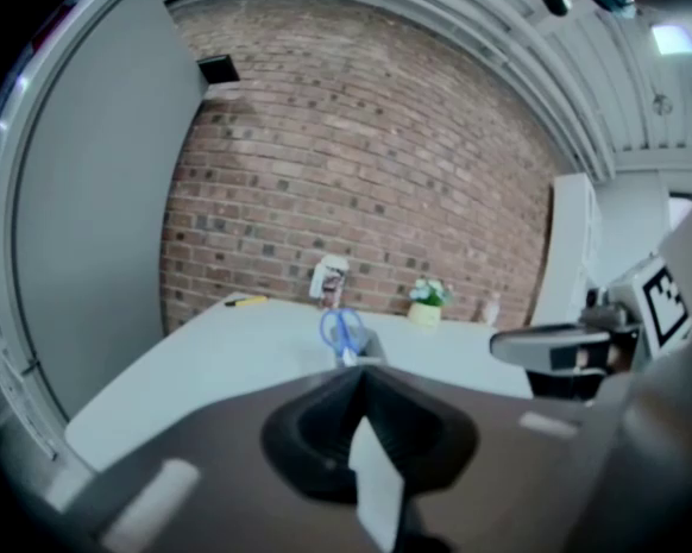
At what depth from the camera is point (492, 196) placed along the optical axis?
2.348ft

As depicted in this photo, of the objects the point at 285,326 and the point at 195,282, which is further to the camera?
the point at 195,282

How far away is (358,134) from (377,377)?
762 mm

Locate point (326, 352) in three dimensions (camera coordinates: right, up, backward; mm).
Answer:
(-43, -162, -366)

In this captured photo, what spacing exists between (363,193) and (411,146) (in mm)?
304

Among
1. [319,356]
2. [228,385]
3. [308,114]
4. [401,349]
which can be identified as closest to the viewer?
[228,385]

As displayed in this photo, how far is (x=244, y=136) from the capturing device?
508mm

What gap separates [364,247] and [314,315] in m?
0.30

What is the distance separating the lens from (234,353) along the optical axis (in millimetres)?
289

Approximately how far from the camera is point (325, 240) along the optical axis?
2.060 ft

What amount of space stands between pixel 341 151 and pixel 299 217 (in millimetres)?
287

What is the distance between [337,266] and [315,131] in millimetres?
505

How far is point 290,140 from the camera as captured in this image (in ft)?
1.77

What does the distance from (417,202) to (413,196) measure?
31 millimetres

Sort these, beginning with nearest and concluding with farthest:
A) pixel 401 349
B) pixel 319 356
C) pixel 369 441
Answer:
1. pixel 369 441
2. pixel 319 356
3. pixel 401 349

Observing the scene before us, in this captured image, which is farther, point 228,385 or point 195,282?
point 195,282

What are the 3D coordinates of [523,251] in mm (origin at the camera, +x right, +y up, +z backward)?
(1121, 162, -828)

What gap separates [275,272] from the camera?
2.030ft

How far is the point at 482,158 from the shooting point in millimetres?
669

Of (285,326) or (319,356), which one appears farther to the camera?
(285,326)

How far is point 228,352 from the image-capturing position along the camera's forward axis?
287mm

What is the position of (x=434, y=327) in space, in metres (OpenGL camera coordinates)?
(0.343, -0.201, -0.636)

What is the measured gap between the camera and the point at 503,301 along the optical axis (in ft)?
2.81
